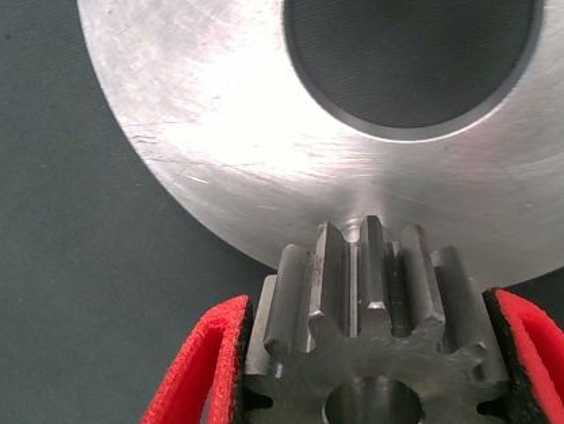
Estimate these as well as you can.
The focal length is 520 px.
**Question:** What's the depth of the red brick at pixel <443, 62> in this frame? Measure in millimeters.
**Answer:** red brick not found

**Question:** Point to the carrier plate.
**Answer:** <221, 161>

**Question:** dist the surface at <534, 138> to the surface at <236, 337>? Measure in millimeters.
**Answer:** 74

